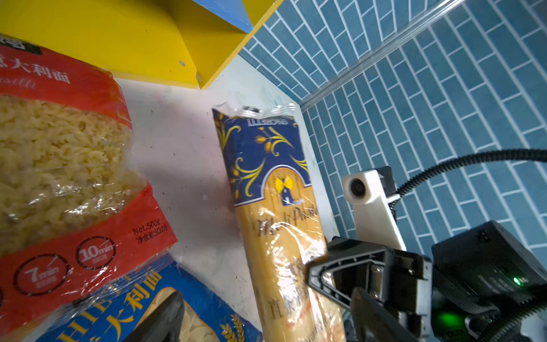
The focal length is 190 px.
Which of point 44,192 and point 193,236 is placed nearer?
point 44,192

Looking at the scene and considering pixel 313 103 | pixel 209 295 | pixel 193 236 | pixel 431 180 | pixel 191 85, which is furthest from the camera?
pixel 313 103

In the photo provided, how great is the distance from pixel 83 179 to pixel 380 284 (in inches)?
9.96

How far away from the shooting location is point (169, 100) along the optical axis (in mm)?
306

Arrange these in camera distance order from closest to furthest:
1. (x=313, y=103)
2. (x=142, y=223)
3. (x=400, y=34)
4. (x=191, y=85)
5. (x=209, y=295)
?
(x=142, y=223) < (x=209, y=295) < (x=191, y=85) < (x=400, y=34) < (x=313, y=103)

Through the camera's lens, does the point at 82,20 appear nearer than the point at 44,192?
No

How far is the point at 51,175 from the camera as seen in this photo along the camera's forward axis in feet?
0.456

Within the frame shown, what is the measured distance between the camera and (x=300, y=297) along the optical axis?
14.1cm

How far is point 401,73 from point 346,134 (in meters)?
0.246

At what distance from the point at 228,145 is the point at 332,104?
2.573 ft

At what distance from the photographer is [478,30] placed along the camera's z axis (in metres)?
0.549

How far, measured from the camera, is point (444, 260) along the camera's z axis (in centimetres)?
19.3

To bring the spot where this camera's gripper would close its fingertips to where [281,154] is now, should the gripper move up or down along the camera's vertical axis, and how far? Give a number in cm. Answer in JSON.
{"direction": "up", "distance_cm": 7.5}

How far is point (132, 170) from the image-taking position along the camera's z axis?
18.6 centimetres

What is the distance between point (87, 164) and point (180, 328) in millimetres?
149

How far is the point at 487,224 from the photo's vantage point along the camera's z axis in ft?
0.599

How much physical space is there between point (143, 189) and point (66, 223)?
0.188 feet

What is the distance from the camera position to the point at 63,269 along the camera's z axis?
125 mm

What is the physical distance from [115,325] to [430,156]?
0.795 m

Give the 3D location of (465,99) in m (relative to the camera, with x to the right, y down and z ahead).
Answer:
(0.577, -0.237, 0.555)

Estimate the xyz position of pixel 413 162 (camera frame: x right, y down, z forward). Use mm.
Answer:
(480, -75, 624)

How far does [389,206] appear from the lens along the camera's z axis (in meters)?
0.187

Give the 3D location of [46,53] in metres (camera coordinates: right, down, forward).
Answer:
(-0.187, -0.108, 0.165)

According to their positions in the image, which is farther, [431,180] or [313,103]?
[313,103]

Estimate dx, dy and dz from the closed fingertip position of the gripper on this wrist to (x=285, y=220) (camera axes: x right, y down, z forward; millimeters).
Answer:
(16, -26, 53)

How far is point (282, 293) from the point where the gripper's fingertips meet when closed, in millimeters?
47

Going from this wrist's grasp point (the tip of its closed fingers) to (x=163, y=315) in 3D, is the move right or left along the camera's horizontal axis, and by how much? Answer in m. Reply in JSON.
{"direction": "left", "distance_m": 0.039}
